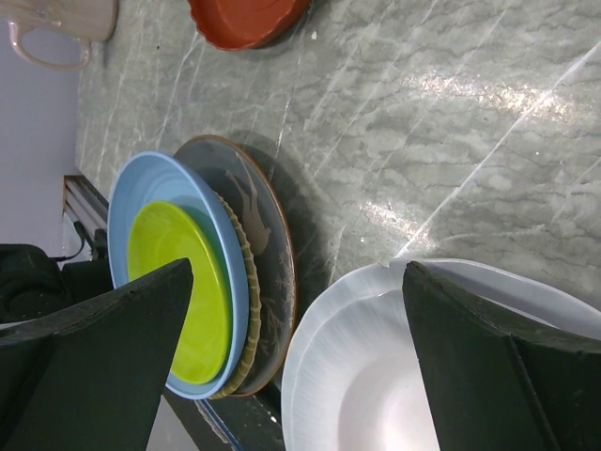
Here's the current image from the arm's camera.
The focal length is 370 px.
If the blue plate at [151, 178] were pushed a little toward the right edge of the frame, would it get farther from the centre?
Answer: no
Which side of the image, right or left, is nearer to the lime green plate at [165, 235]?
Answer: left
